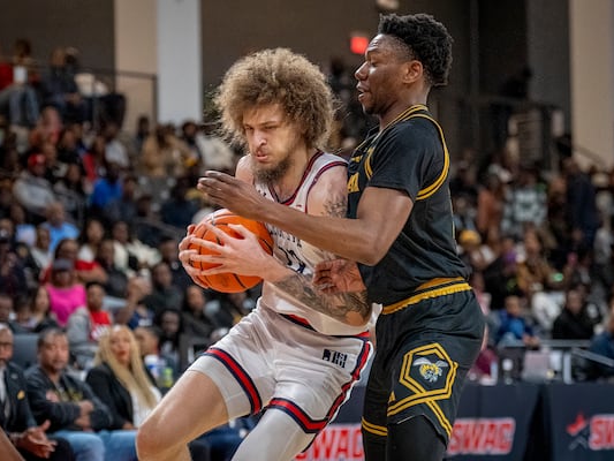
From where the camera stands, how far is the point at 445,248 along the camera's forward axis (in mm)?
4710

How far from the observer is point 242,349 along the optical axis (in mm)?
4917

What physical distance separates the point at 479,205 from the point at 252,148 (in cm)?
1363

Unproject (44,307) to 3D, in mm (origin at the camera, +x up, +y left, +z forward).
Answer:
(-667, 2286, 10861)

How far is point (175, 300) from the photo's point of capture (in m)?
12.5

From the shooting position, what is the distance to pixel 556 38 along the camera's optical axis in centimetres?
2264

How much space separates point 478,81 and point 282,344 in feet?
62.5

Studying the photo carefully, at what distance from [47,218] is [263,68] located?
895 cm

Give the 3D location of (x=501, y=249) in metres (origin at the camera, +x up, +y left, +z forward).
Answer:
(-0.25, -2.60, 16.69)

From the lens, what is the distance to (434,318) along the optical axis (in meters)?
4.62

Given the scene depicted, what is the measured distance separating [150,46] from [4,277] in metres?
7.77

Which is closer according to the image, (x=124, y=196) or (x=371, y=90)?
(x=371, y=90)

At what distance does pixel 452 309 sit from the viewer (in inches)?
183

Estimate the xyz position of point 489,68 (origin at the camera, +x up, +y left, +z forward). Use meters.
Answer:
(3.03, -3.41, 23.41)

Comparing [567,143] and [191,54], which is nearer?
[191,54]

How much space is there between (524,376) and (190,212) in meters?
5.73

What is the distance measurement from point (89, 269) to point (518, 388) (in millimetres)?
4562

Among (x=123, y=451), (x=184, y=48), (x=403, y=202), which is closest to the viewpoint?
(x=403, y=202)

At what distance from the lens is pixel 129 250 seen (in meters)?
14.0

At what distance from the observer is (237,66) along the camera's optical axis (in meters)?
5.20

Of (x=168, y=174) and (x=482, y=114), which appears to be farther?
(x=482, y=114)

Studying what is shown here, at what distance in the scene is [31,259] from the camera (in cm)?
1255

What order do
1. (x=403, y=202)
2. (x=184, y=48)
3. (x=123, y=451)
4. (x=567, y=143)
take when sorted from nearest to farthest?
(x=403, y=202) < (x=123, y=451) < (x=184, y=48) < (x=567, y=143)
